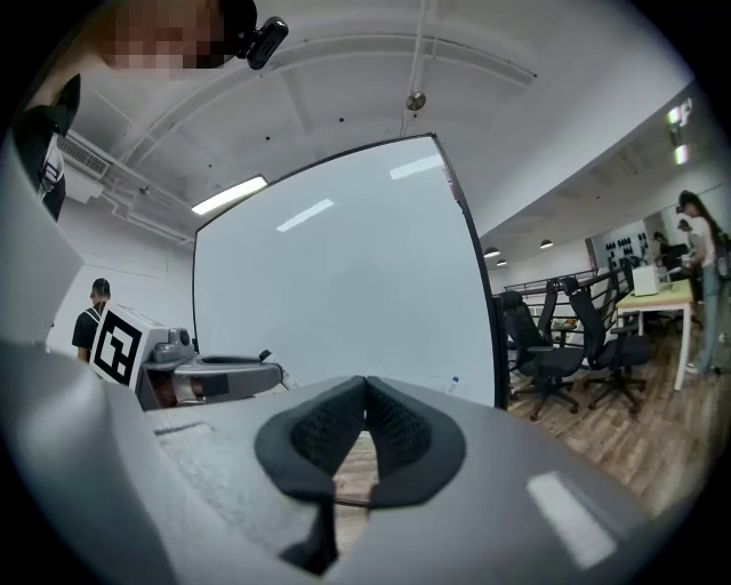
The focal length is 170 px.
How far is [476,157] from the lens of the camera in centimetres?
204.7

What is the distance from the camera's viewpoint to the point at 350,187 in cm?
48.5

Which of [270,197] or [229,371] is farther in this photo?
[270,197]

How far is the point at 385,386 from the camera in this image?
93 mm

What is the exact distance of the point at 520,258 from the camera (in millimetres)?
3518

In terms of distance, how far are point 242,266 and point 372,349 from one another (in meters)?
0.550

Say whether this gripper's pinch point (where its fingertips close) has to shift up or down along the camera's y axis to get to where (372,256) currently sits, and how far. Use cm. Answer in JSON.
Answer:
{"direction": "up", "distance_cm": 14.8}

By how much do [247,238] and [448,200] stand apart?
2.292 feet

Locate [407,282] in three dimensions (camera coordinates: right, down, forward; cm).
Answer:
(10.5, -2.3, 43.8)

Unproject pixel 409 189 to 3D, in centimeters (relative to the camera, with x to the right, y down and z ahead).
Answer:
(12.4, -29.7, 44.8)

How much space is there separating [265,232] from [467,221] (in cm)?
64.9

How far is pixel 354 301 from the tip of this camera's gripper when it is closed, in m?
0.359

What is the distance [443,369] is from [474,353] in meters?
0.092

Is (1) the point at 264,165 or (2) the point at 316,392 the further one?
(1) the point at 264,165

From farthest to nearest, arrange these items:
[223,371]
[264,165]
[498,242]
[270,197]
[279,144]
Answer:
[498,242]
[264,165]
[279,144]
[270,197]
[223,371]

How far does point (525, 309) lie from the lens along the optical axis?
1390mm

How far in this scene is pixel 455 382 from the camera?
34.8 cm

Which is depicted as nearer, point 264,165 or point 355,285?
point 355,285

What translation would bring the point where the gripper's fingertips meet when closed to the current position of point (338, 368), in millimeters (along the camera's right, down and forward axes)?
(-73, 166, 355)

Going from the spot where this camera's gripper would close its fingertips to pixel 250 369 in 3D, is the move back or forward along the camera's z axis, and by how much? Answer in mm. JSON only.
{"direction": "forward", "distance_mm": 29}

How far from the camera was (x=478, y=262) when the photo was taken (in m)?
0.401

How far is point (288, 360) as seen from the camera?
0.497 meters

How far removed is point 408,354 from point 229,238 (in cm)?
80.2

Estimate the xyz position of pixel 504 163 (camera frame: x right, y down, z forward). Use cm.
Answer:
(201.4, -186.9, 176.1)

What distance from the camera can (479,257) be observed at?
40.0 cm

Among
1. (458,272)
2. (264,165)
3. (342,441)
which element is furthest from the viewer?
(264,165)

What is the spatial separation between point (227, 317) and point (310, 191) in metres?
0.564
